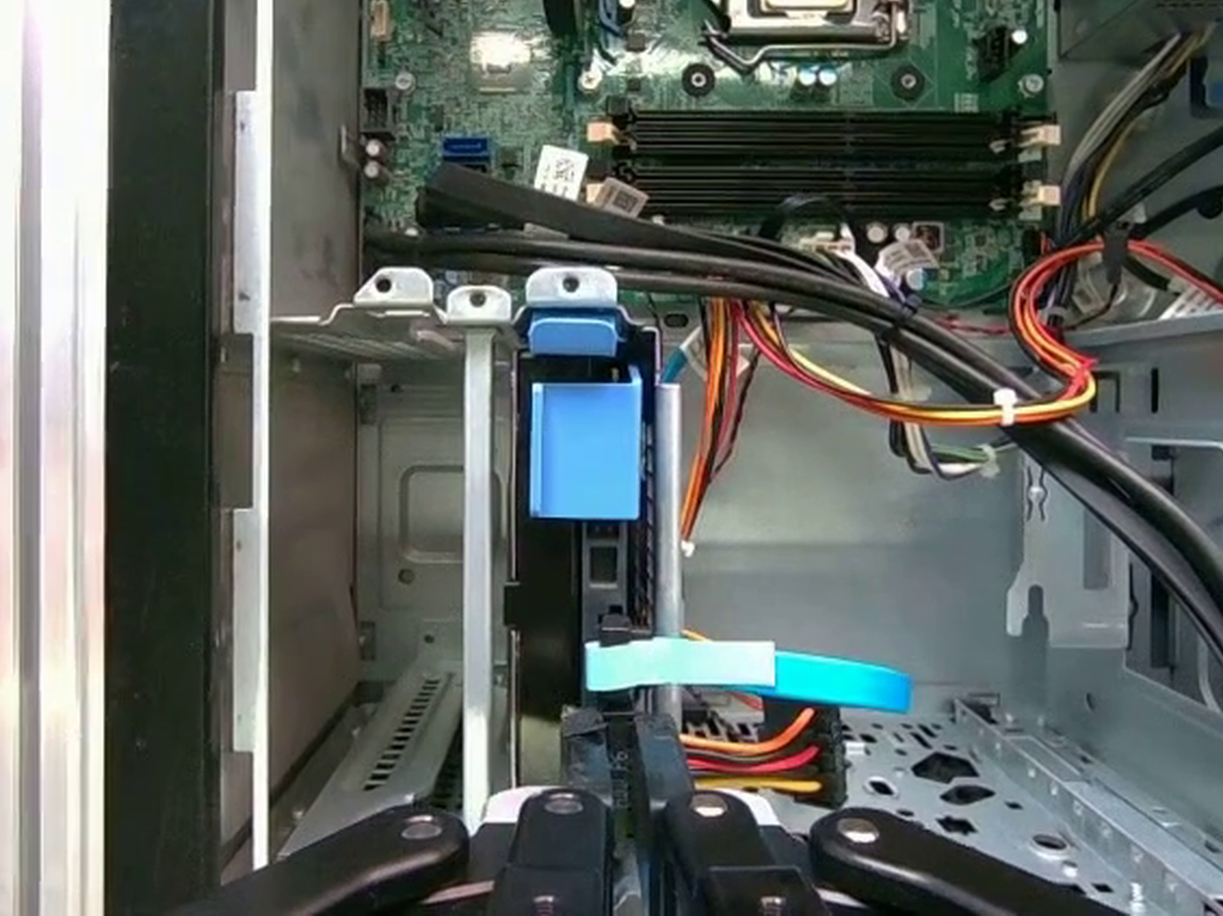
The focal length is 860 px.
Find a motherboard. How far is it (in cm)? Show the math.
Position in the image: (806, 59)
Endpoints: (364, 90), (1046, 90)
Apparent size = 1046 - 364 = 682 px
Physical size ≈ 24.2 cm
Depth = focal length * physical size / apparent size = 860 * 24.2 / 682 = 30.5 cm
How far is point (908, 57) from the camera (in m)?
0.304
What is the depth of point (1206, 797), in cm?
23.1
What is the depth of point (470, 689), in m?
0.168
